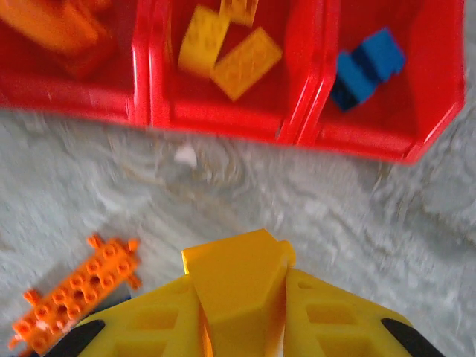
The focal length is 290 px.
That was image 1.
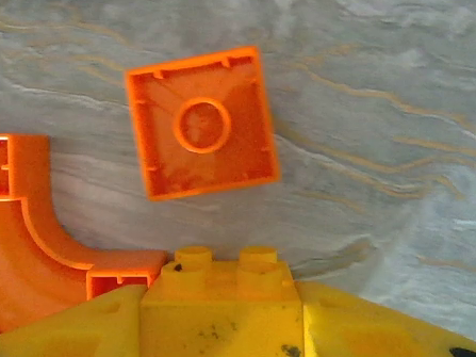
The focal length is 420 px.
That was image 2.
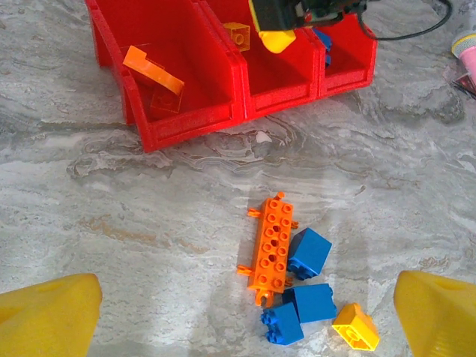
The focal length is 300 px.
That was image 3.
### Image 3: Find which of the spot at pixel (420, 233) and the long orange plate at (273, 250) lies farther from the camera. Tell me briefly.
That would be the spot at pixel (420, 233).

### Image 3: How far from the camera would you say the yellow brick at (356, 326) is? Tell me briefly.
27.5 cm, roughly.

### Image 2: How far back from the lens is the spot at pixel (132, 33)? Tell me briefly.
Somewhere near 10.7 cm.

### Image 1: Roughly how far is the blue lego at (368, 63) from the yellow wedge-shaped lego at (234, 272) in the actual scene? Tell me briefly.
Somewhere around 26.4 cm.

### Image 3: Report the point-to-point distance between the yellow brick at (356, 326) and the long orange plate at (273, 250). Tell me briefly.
Somewhere around 10.4 cm.

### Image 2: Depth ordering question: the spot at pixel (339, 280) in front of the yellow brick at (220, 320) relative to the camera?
No

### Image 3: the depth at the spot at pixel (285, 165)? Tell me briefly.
Depth: 37.4 cm.

